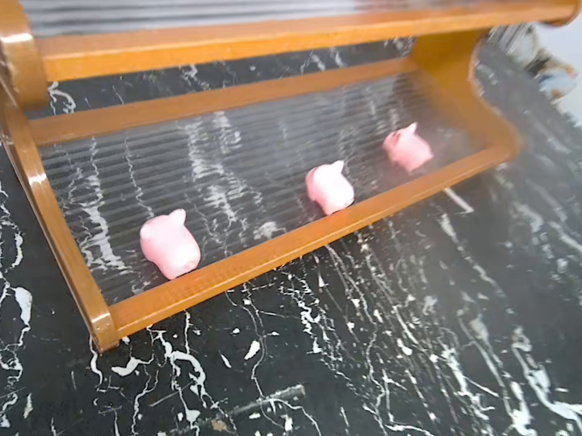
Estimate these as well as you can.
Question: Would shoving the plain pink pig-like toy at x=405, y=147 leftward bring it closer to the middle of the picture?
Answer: yes

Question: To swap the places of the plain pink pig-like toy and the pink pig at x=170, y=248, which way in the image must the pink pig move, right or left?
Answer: right

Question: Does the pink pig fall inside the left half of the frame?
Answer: yes

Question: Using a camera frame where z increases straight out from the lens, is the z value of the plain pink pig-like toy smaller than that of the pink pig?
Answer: no

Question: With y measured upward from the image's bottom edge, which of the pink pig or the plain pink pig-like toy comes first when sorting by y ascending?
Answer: the pink pig

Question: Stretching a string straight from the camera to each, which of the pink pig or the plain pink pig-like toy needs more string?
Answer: the plain pink pig-like toy

